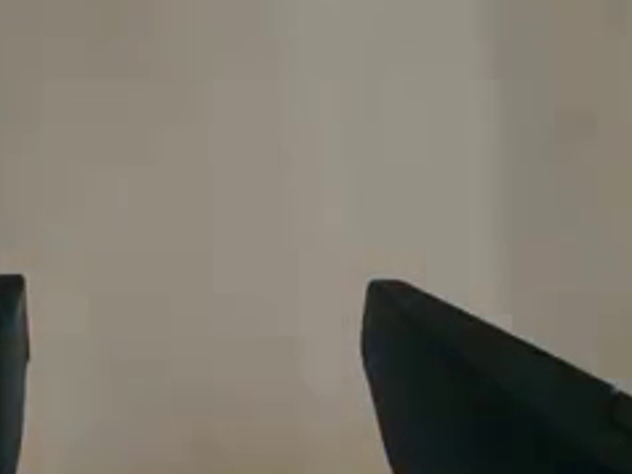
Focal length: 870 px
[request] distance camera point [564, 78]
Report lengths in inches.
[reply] 12.6
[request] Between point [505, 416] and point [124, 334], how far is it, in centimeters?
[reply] 21.8
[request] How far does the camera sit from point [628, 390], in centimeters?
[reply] 30.1
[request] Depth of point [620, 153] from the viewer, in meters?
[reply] 0.317
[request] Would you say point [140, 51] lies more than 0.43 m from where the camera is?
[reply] Nope
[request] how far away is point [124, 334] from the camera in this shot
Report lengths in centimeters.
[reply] 28.4
